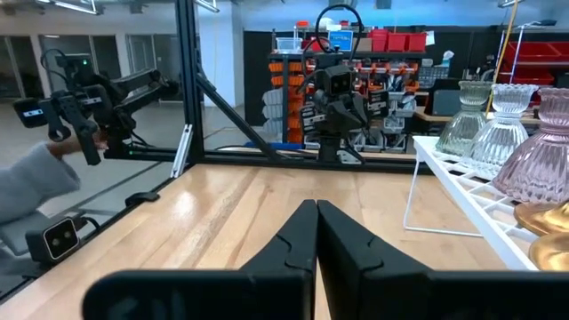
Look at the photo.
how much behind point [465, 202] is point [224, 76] 4389 mm
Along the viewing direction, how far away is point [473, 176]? 310 mm
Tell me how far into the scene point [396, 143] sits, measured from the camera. 2301 mm
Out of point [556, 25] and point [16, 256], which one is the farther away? point [556, 25]
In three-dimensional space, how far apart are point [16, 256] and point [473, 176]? 587 mm
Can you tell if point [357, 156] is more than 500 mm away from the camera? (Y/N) Y
